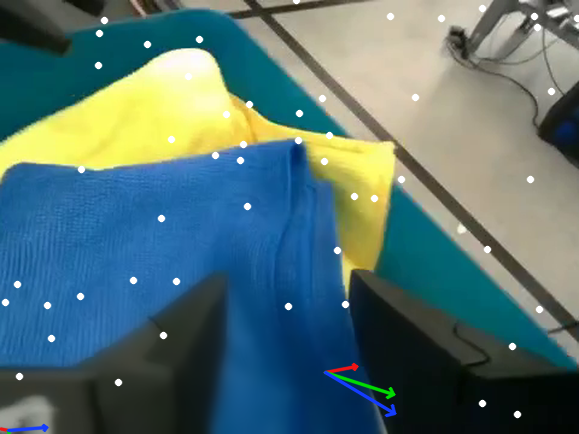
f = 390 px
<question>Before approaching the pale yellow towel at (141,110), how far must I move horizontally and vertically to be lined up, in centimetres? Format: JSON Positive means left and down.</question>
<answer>{"left_cm": 6.2, "down_cm": -3.9}</answer>
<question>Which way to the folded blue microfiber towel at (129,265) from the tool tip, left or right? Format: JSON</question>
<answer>{"result": "left"}</answer>
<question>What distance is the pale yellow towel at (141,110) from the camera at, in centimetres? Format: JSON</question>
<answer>{"result_cm": 18.6}</answer>
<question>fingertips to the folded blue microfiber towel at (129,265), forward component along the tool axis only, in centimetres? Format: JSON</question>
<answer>{"result_cm": 3.0}</answer>
